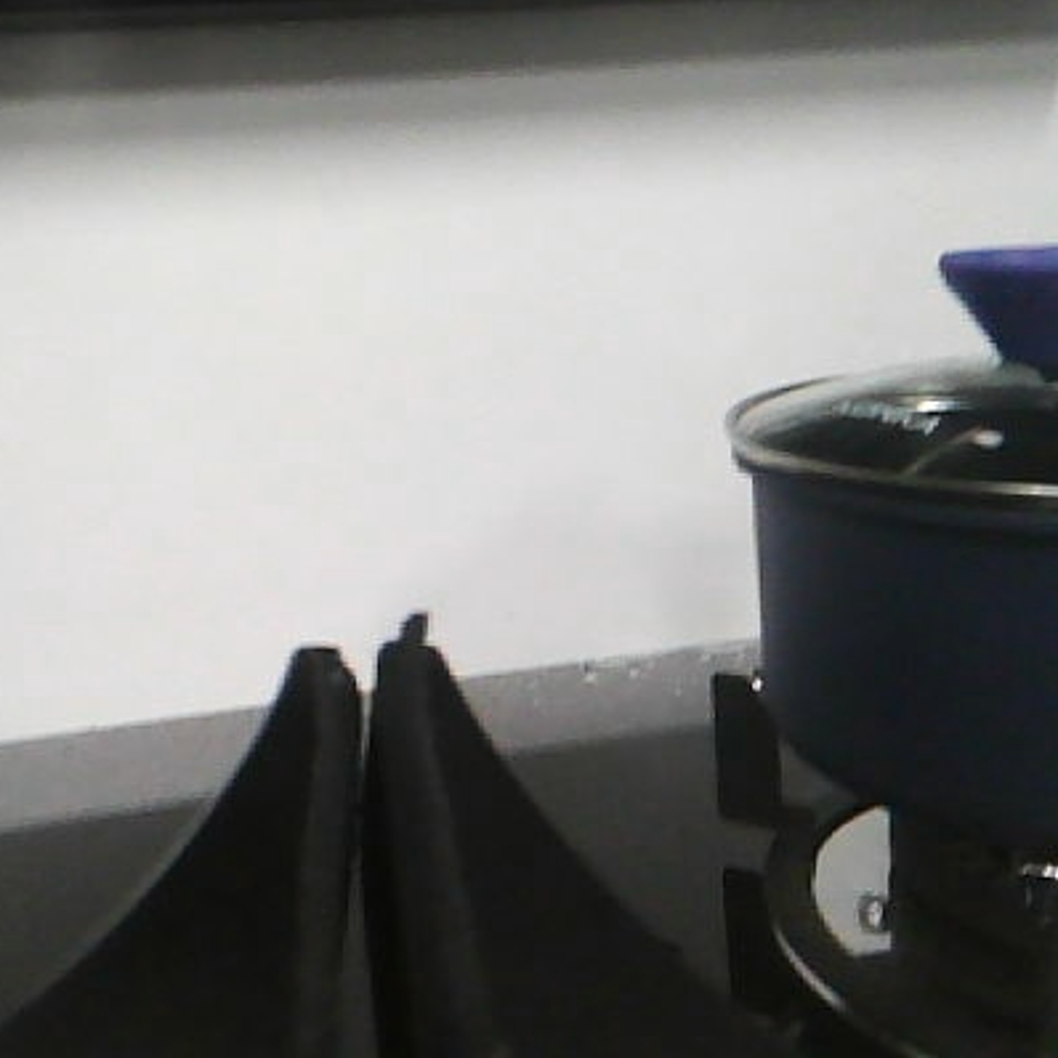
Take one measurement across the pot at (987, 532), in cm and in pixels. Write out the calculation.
Actual size ≈ 14.2 cm
Opposite edges: (971, 253), (971, 830)
Apparent size = 830 − 253 = 577 px
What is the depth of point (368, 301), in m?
0.584
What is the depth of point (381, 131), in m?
0.577
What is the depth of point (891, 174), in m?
0.621
